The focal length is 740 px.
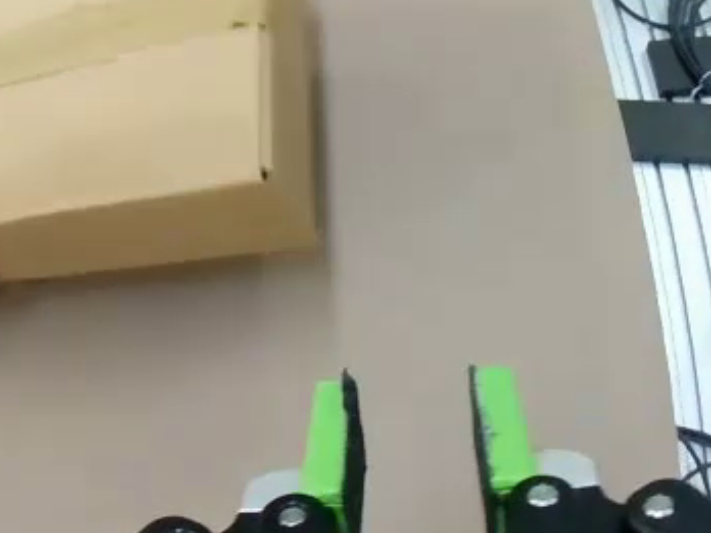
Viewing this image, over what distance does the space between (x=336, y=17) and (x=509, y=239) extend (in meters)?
0.244

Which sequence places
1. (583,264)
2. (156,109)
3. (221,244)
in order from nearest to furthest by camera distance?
(156,109) < (221,244) < (583,264)

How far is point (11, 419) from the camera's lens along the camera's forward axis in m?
0.548

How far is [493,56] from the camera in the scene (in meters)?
0.571

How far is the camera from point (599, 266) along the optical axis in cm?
51.0

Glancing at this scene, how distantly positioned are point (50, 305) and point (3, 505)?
0.558 ft

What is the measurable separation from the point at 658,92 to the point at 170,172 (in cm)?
51.7

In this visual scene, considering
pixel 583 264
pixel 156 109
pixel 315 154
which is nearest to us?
pixel 156 109

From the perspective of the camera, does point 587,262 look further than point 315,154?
No

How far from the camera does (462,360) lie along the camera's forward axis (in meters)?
0.509

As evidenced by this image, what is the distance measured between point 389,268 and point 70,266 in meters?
0.226

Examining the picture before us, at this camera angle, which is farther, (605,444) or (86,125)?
(605,444)

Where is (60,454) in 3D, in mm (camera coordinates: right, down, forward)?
(-227, 149, 534)

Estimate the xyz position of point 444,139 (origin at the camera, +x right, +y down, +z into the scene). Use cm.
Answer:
(6.8, -9.6, 55.7)

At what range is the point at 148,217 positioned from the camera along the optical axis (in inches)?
16.25

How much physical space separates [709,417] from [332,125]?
0.418m

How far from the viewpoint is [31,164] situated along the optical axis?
1.362 feet

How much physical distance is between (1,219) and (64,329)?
0.174 meters

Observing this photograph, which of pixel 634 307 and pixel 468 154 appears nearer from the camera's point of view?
pixel 634 307

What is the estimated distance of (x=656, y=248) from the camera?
656 mm

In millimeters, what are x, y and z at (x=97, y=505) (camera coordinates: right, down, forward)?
(-193, 183, 519)

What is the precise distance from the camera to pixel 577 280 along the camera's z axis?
51.0 cm

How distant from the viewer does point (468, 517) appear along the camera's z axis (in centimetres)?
47.8
